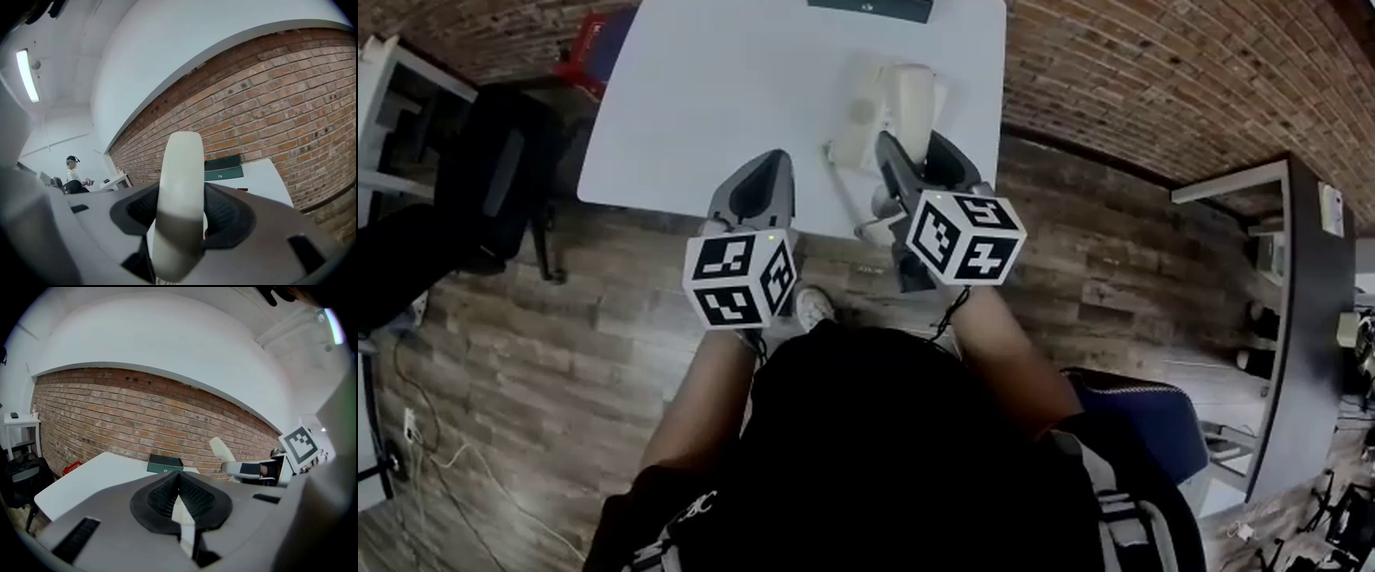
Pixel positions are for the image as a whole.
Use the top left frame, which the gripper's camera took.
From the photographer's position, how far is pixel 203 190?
0.087 metres

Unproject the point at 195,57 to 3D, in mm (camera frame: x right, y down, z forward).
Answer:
(91, -447, 354)

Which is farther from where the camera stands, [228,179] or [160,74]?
[160,74]

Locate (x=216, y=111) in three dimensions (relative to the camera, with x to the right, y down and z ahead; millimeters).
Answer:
(239, -195, 505)

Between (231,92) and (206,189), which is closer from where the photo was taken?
(206,189)

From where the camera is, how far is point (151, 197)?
0.075m

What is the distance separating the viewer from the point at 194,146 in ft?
0.354

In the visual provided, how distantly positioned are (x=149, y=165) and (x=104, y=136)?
4.240 feet

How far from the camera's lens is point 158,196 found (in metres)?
0.086

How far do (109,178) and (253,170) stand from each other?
2757mm

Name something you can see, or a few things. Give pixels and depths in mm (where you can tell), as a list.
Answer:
- dark green box (223, 168): 444 mm
- handset (180, 196): 82 mm
- cap (71, 158)

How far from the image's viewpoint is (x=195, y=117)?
59.4 cm

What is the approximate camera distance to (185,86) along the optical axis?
56.1cm

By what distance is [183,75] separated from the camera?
543 millimetres

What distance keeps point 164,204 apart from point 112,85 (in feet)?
4.543

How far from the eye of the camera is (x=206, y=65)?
0.439 m

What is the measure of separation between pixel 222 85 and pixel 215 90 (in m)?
0.049

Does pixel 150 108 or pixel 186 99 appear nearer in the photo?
pixel 186 99
